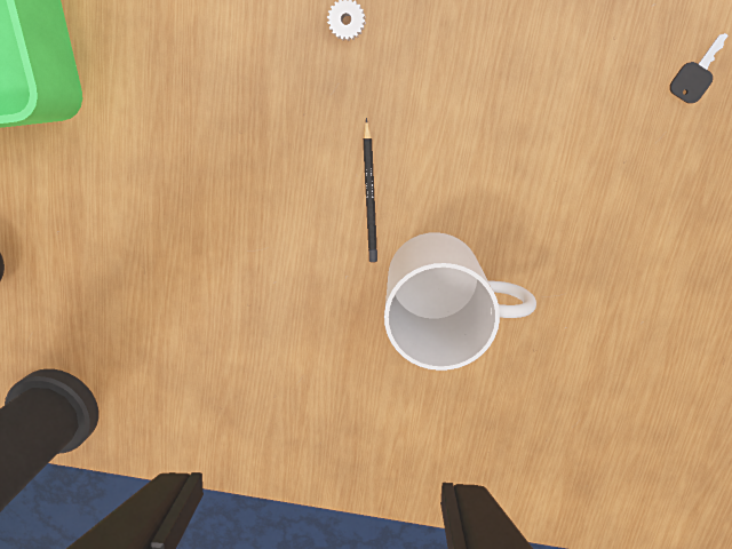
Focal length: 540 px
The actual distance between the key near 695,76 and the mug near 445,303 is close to 27.7 cm.
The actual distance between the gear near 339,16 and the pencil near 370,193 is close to 14.4 cm.
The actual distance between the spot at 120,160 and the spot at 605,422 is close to 52.4 cm.
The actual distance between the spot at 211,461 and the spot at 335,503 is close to 14.1 cm.
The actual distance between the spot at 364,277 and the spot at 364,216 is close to 5.7 cm.
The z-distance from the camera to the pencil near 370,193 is 47.3 cm.
